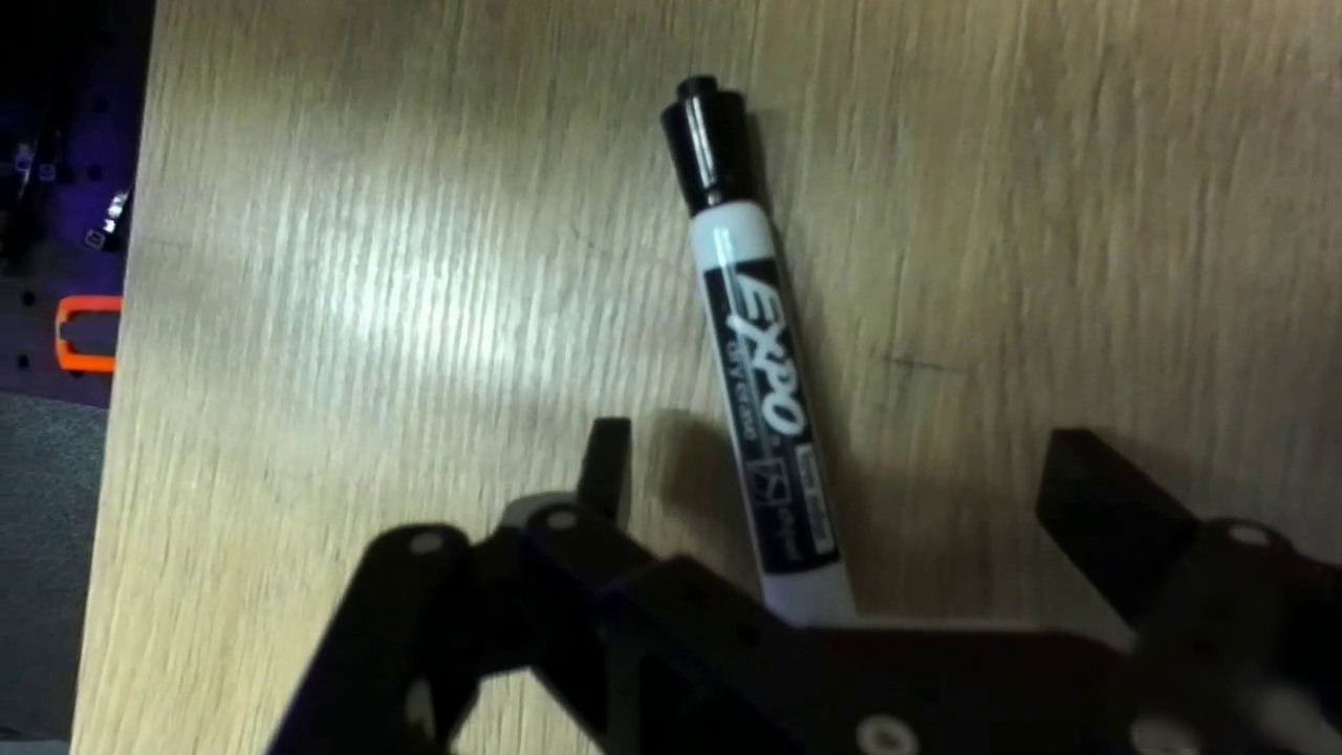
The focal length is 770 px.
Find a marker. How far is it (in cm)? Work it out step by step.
Pixel: (803, 575)
Endpoints: (717, 360), (796, 343)
Span in the image = sqrt((796 - 717)**2 + (360 - 343)**2) = 81 px
Physical span ~ 1.8 cm
Depth = focal length * physical span / span in the image = 770 * 1.8 / 81 = 17.1 cm
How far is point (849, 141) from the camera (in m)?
0.176
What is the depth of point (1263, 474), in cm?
15.8
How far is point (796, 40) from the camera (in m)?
0.180
